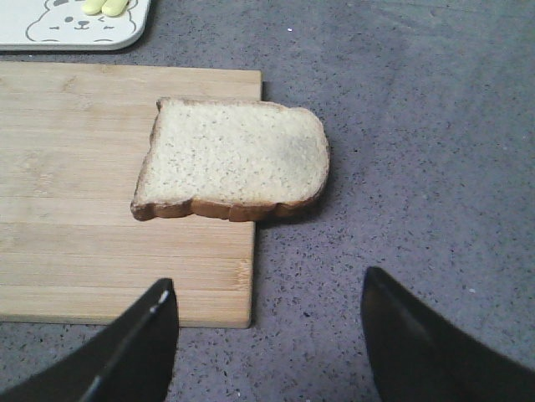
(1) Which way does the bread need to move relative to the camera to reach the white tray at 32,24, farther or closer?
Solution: farther
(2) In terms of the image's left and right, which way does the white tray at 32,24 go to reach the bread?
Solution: right
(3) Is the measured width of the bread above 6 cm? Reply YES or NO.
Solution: YES
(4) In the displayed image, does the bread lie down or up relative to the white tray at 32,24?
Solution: down
